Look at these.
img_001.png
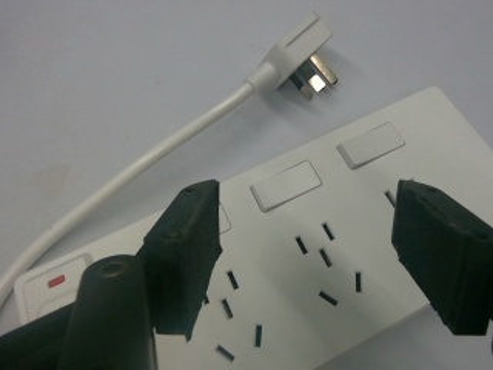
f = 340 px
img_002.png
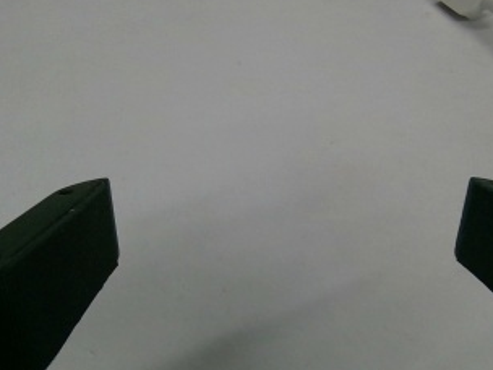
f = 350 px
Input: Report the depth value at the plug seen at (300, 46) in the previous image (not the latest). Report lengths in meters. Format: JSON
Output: {"estimate_m": 0.169}
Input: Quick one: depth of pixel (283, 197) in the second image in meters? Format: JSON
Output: {"estimate_m": 0.168}
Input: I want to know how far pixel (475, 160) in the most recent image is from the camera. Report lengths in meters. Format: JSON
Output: {"estimate_m": 0.190}
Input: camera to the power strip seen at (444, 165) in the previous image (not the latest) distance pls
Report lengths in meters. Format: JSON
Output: {"estimate_m": 0.142}
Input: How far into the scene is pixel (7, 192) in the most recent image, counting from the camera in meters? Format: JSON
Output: {"estimate_m": 0.160}
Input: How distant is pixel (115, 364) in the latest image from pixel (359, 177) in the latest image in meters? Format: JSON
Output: {"estimate_m": 0.134}
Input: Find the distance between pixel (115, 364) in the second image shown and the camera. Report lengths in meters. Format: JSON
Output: {"estimate_m": 0.127}
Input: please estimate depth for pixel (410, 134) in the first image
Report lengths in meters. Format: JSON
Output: {"estimate_m": 0.150}
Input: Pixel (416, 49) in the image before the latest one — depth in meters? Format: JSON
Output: {"estimate_m": 0.198}
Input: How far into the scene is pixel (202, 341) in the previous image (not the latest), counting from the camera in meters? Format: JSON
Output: {"estimate_m": 0.128}
